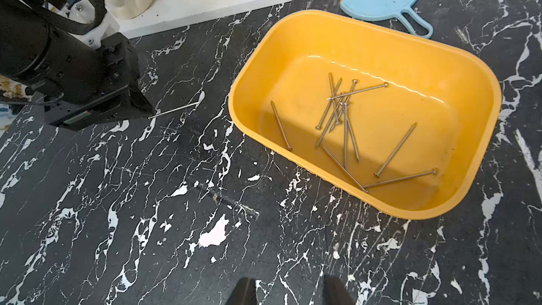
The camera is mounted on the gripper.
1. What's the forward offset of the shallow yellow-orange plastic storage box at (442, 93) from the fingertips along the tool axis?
Estimated 0.220 metres.
